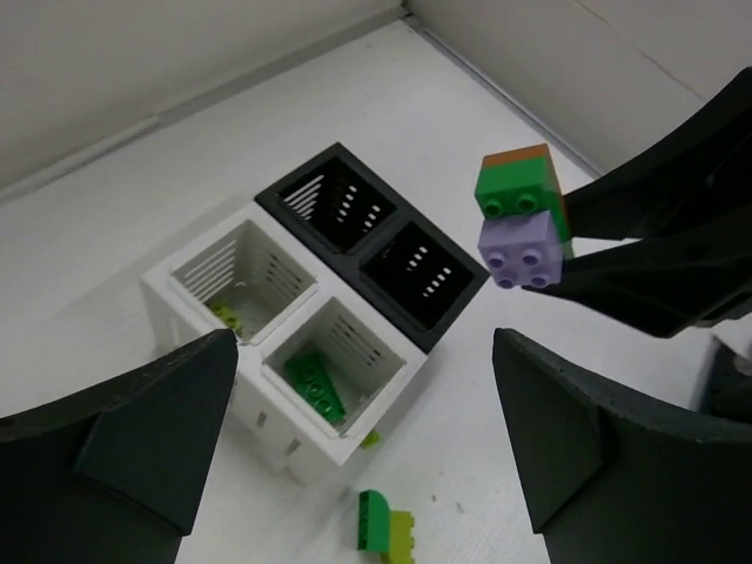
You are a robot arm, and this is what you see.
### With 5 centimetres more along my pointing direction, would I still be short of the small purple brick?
Yes.

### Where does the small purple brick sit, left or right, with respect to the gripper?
Right.

